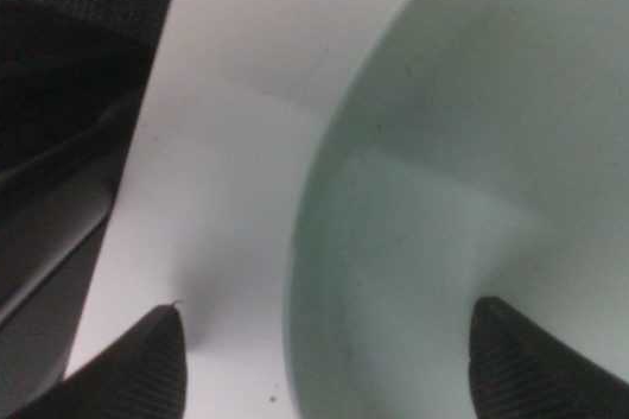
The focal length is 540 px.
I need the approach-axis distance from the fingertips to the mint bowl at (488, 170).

About 12 mm

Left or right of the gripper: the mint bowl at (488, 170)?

Right

